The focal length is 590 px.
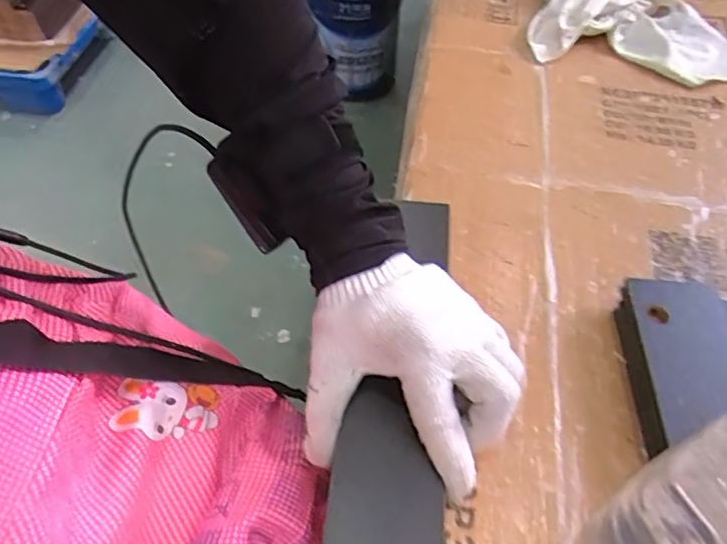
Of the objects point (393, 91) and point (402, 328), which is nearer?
point (402, 328)

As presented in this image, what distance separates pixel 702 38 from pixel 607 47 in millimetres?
95

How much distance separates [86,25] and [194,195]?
1.729ft

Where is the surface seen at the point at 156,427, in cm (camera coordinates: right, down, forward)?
(-12.5, 9.4, 36.1)

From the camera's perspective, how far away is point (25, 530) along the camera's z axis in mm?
281

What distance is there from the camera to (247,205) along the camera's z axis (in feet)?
1.245

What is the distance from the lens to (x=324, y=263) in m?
0.351

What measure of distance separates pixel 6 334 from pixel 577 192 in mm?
403

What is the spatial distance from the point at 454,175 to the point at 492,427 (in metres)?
0.229

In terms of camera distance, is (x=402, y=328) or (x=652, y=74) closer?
(x=402, y=328)

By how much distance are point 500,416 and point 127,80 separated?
1626 millimetres

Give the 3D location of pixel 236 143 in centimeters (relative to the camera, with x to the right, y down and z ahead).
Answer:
(-7.5, -7.6, 35.2)

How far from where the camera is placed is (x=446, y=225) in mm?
443

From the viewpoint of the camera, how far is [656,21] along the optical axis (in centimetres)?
58.7

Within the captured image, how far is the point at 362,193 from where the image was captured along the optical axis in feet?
1.189

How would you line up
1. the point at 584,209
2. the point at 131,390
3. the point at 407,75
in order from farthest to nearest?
the point at 407,75, the point at 584,209, the point at 131,390

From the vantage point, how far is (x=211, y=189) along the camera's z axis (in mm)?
1545

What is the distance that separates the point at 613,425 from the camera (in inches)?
14.07

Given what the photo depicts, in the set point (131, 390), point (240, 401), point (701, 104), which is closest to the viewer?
point (131, 390)

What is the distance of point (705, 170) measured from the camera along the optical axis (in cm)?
48.3

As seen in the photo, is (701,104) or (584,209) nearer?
(584,209)

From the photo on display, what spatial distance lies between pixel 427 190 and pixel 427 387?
208mm

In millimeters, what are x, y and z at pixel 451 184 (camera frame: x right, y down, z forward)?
(71, -71, 478)
